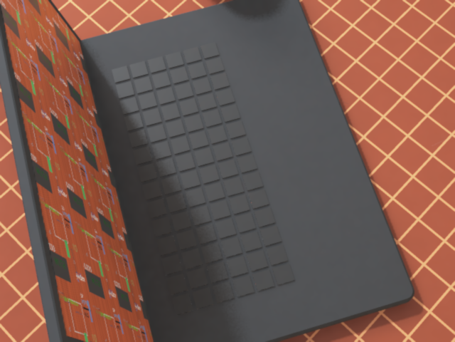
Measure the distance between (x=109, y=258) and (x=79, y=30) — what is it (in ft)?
0.992

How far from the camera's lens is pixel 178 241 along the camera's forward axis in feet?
2.173

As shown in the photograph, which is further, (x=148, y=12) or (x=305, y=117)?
(x=148, y=12)

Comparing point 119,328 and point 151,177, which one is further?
point 151,177

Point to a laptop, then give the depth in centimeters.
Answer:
(191, 178), 68.6 centimeters

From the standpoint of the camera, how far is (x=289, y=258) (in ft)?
2.146

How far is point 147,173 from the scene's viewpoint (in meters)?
0.690

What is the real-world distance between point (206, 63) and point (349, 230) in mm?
225

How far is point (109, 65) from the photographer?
0.738 m

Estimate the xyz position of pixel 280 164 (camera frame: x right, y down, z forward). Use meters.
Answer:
(0.051, -0.006, 0.690)

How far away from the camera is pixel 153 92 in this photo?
72.3cm

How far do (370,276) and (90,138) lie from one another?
0.927 ft

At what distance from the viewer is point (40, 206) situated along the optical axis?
461mm

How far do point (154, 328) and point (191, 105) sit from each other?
8.75 inches

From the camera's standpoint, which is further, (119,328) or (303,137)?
(303,137)

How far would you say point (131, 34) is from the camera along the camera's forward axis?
75.2 cm

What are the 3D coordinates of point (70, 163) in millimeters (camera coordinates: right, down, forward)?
(-123, -6, 559)

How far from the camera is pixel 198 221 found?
669mm
